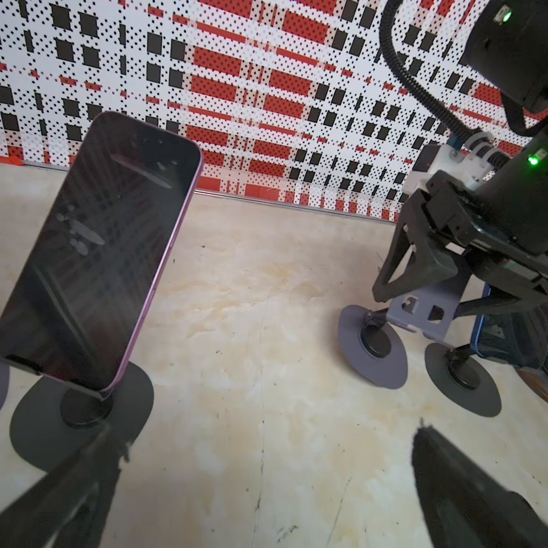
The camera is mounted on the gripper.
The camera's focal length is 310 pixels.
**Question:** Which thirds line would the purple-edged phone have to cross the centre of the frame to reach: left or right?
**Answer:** right

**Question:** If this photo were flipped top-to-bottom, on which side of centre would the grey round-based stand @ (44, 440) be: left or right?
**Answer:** left

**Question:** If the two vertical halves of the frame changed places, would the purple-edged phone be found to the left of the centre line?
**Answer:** no

